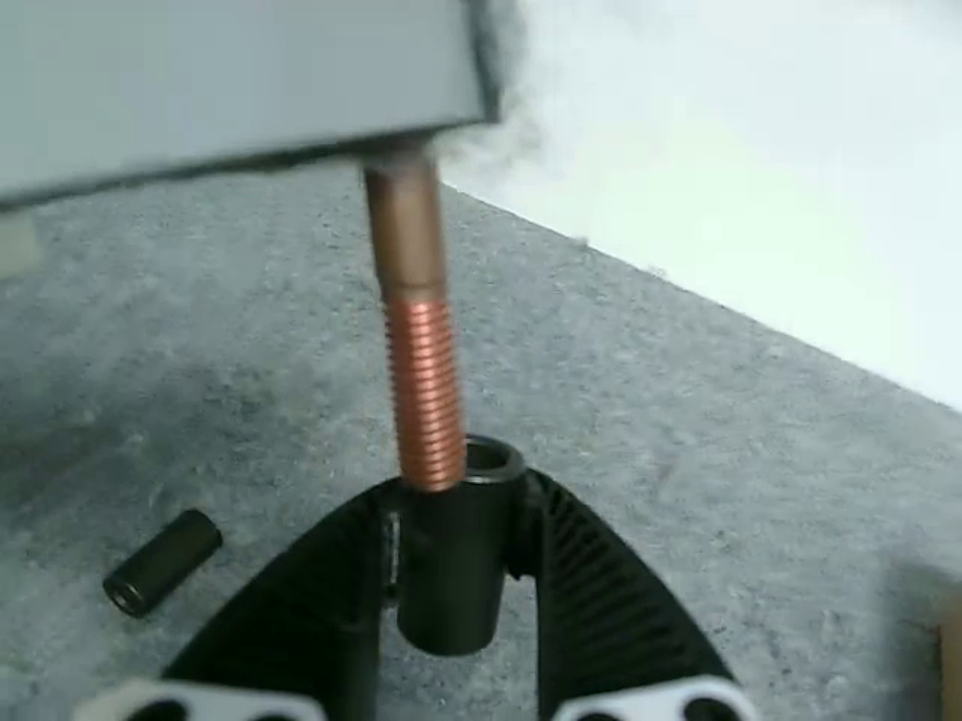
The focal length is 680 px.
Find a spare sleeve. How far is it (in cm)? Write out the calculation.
Pixel: (163, 561)
Endpoints: (146, 544), (181, 582)
Size in the image = √((181 - 146)² + (582 - 544)²) = 52 px
Real size ≈ 1.7 cm
Distance from the camera = focal length · real size / size in the image = 680 · 1.7 / 52 = 22.2 cm
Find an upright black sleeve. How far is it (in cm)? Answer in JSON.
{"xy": [453, 577], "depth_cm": 11.8}
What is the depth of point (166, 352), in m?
0.320
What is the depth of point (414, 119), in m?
0.083
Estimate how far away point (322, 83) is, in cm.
7.4
